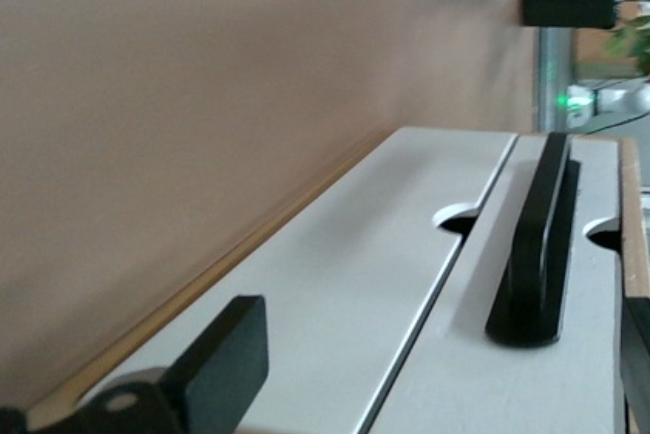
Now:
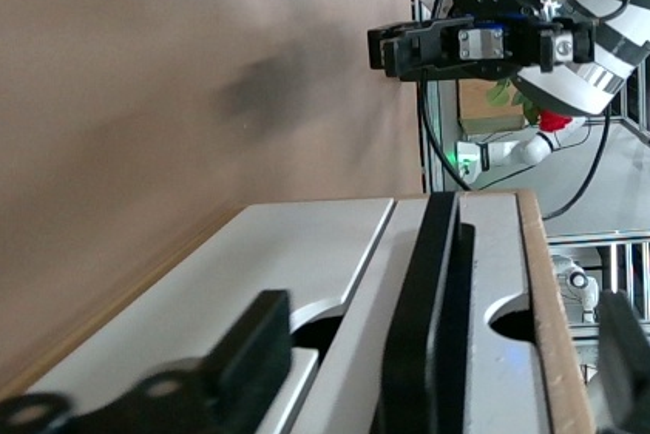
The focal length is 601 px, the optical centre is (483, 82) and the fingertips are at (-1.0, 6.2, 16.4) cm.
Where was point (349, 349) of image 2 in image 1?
[483, 239]
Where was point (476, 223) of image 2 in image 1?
[583, 161]
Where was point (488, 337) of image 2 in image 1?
[585, 244]
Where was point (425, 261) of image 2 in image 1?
[544, 182]
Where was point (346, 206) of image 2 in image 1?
[478, 136]
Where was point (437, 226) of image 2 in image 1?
[553, 159]
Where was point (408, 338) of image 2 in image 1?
[531, 229]
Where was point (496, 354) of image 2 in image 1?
[589, 255]
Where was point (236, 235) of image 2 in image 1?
[394, 149]
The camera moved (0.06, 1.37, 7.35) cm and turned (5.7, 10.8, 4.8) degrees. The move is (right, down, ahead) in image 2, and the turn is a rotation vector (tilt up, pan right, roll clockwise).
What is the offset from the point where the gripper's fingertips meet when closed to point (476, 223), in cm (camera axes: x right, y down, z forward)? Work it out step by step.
Same point in image 1: (583, 161)
Lens distortion: small
Corrected for the turn = (583, 161) rotated by (-5.7, -10.8, -4.8) degrees = (478, 217)
Disparity in y = 217 − 223 = -6 px, too small to triangulate
Estimated depth ≈ 34.4 cm
Right of the camera = (x − centre x) × depth / focal length = (476 − 483) × 34.4 / 601 = -0.4 cm
Down from the camera = (y − centre y) × depth / focal length = (223 − 82) × 34.4 / 601 = 8.1 cm
From the fingertips = (right, down, depth) − fingertips = (-0.4, 8.1, 34.4) − (-1.0, 6.2, 16.4) = (0.6, 1.9, 18.0) cm
Between the fingers? no
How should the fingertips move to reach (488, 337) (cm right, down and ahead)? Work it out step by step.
Same point in image 1: (585, 244)
Lens distortion: small
Corrected for the turn = (585, 244) rotated by (-5.7, -10.8, -4.8) degrees = (488, 302)
Disparity in y = 302 − 337 = -35 px
Pixels from centre = 302 − 82 = 220 px
Depth = (focal length × move down − pixels from centre × move ahead) / disparity = (601 × 1.37 − 220 × 7.35) / (-35) = (823.37 − 1617) / (-35) = -793.63 / (-35) = 22.7 cm
Right of the camera = (x − centre x) × depth / focal length = (488 − 483) × 22.7 / 601 = 0.2 cm
Down from the camera = (y − centre y) × depth / focal length = (337 − 82) × 22.7 / 601 = 9.6 cm
From the fingertips = (right, down, depth) − fingertips = (0.2, 9.6, 22.7) − (-1.0, 6.2, 16.4) = (1.2, 3.4, 6.3) cm
Between the fingers? no
